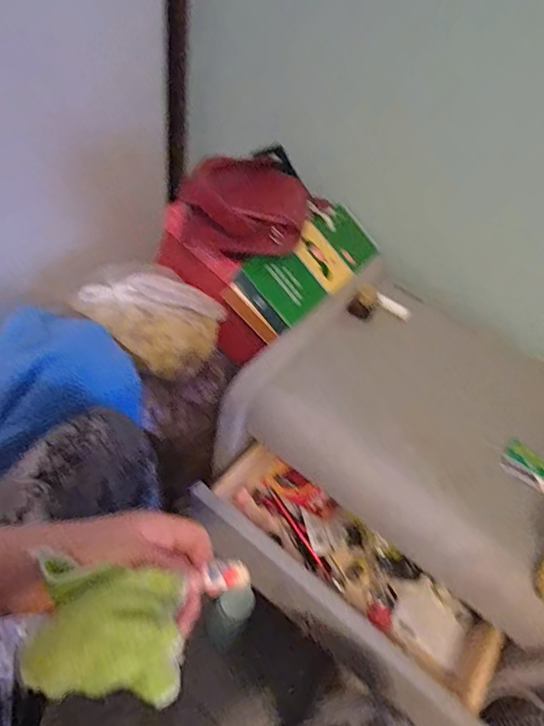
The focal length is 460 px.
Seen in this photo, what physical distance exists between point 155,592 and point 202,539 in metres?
0.071

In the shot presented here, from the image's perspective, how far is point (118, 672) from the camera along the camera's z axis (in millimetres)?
258

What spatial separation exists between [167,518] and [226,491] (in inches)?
12.53

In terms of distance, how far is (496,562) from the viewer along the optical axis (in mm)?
507

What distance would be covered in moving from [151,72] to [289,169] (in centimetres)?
53.3

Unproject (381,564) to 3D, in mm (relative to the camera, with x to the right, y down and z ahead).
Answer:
(146, 268, 616)

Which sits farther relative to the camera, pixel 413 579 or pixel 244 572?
pixel 413 579

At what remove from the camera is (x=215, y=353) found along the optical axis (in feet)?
2.551

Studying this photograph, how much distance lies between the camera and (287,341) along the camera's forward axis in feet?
2.047

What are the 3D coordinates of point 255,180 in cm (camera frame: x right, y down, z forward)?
(-2.4, -27.0, 68.6)

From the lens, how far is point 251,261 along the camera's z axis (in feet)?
2.129

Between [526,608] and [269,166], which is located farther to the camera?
[269,166]

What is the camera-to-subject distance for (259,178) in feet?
2.280

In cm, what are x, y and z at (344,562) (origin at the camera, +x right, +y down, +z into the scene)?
(10.0, 27.3, 63.4)

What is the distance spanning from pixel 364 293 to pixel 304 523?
345 millimetres

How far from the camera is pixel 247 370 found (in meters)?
0.595

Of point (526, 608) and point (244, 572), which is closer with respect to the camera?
point (244, 572)

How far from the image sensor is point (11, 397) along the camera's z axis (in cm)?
58.2

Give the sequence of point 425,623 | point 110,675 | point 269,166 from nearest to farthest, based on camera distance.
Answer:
1. point 110,675
2. point 425,623
3. point 269,166

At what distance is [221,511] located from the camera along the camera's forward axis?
562mm

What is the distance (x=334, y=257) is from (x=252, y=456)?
0.340 meters

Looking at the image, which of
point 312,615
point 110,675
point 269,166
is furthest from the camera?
point 269,166

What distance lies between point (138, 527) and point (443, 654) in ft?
1.533
